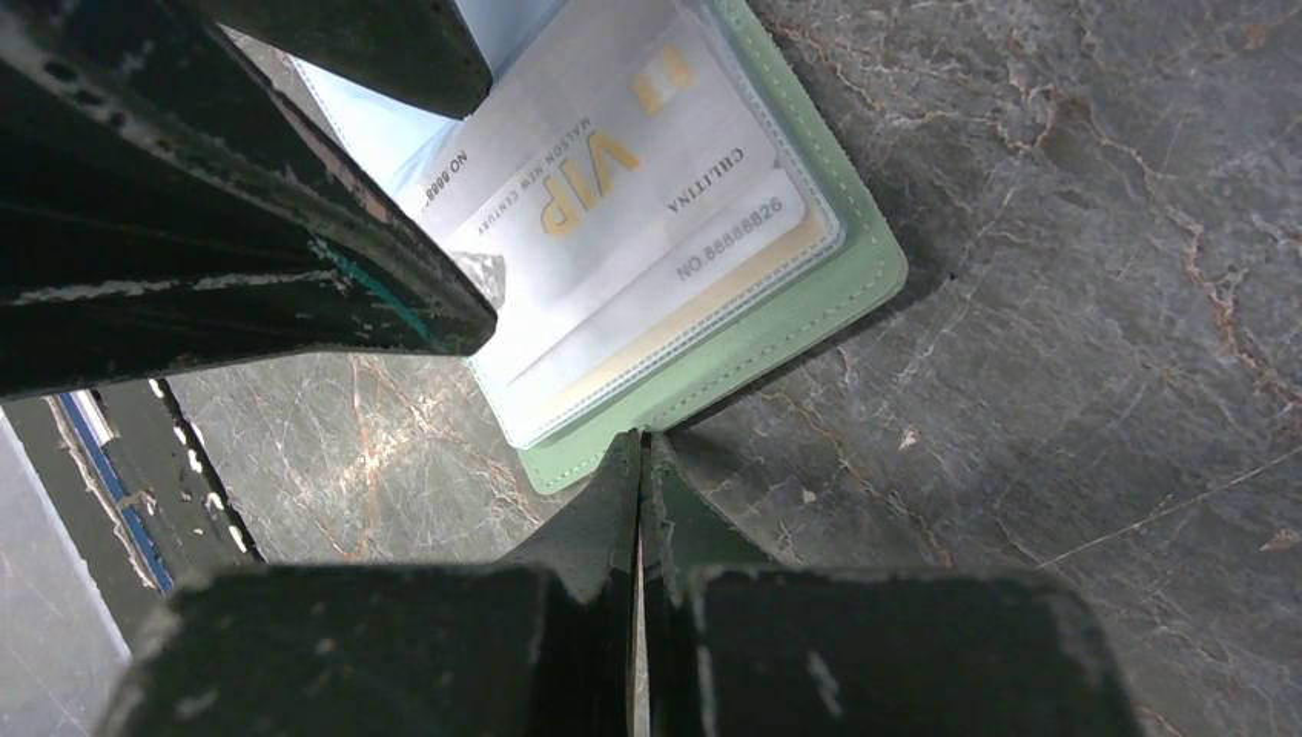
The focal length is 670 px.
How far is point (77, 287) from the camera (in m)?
0.07
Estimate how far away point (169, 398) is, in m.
0.25
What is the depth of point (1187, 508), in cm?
11.1
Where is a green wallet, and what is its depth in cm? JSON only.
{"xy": [852, 283], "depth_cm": 12.5}
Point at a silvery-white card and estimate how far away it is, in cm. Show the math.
Position in the image: (616, 183)
Endpoints: (503, 76), (677, 335)
Span in pixels = sqrt((677 - 503)^2 + (335 - 76)^2) = 312 px
True span: about 6.9 cm
Distance from the camera = focal length * true span / span in pixels = 670 * 6.9 / 312 = 14.8 cm
